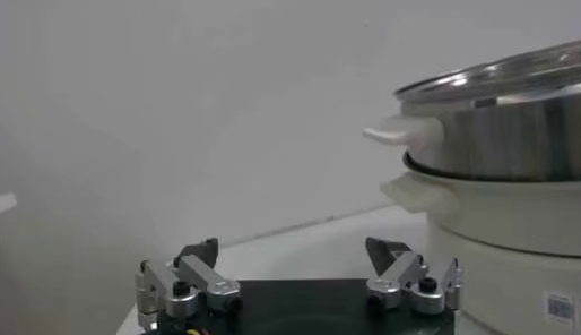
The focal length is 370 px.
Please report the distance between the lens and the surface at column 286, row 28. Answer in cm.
62.6 centimeters
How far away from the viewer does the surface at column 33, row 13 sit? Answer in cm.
59.1 centimeters
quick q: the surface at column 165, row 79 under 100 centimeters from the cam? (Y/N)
Y
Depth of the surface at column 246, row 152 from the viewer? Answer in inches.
26.2 inches
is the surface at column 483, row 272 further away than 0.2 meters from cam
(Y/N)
Y
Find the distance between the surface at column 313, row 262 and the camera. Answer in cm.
55.1 centimeters
